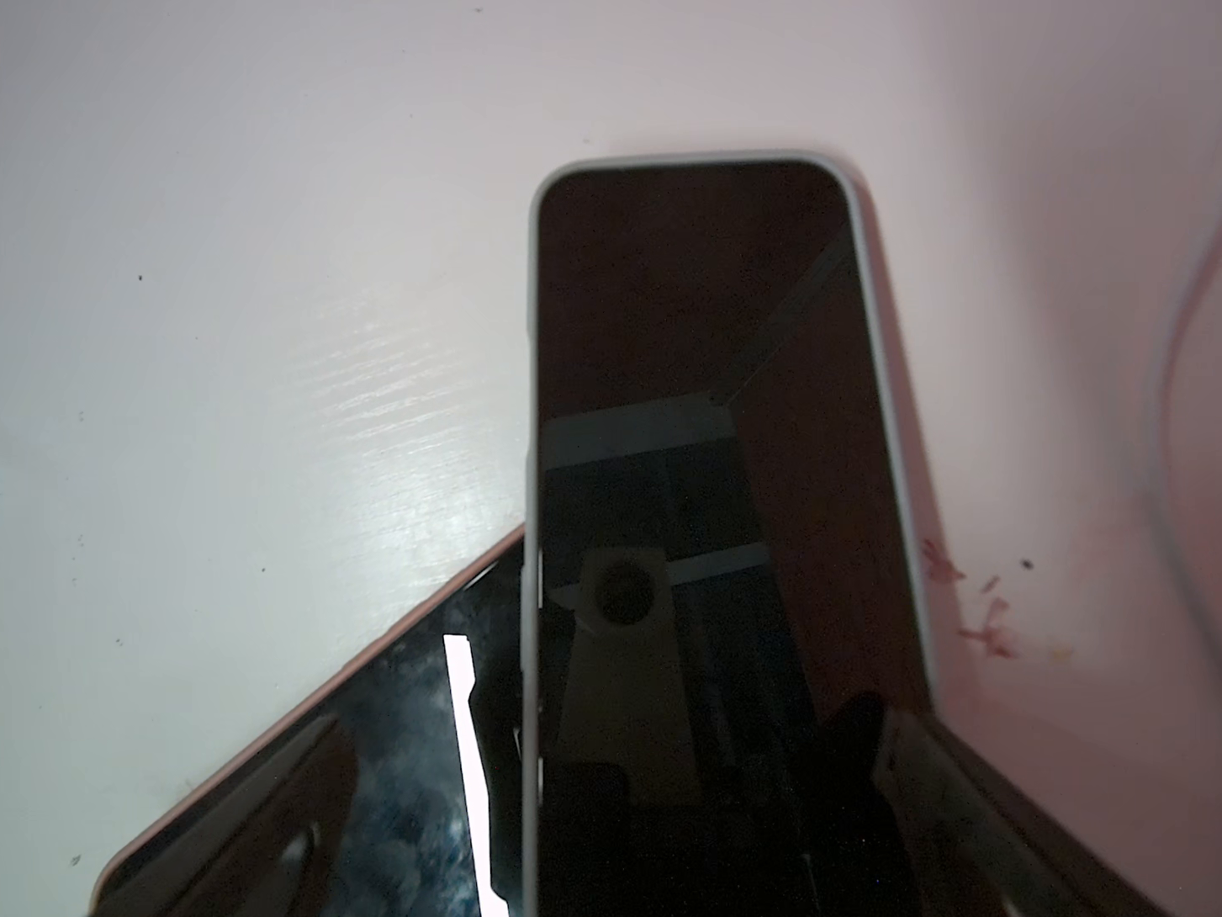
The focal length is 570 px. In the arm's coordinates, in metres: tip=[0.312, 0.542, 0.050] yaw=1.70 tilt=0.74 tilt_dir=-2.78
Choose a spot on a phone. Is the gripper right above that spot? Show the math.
Phone: at (721, 623)
Where the gripper would land: (637, 720)
Gap right in the picture: about 0.017 m
Gap up in the picture: about 0.018 m
Picture right, in the arm's axes = (cos(yaw), sin(yaw)) = (cos(1.70), sin(1.70)) = (-0.129, 0.992)
Picture up, in the arm's axes = (-sin(yaw), cos(yaw)) = (-0.992, -0.129)
Move = gap right * picture right + gap up * picture up = 0.017 * (-0.129, 0.992) + 0.018 * (-0.992, -0.129) = (-0.020, 0.015) m
Target = tip + move = (0.312, 0.542) + (-0.020, 0.015) = (0.292, 0.557) m
Distance to move = sqrt((-0.020)^2 + 0.015^2) = 0.025 m
Lined up (within 0.02 m)? 0.025 >= 0.02, so no
